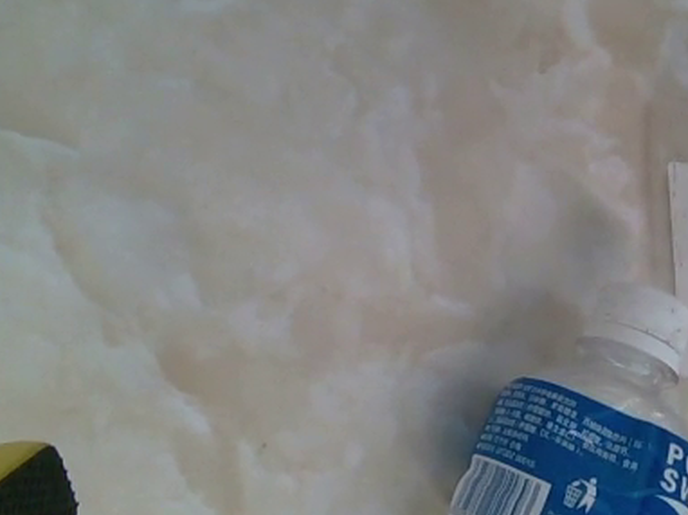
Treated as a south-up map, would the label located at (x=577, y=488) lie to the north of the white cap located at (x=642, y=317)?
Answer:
Yes
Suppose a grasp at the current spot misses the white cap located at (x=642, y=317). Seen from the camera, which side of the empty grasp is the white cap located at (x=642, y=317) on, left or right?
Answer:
Right
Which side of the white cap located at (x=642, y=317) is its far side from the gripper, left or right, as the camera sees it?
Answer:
Right
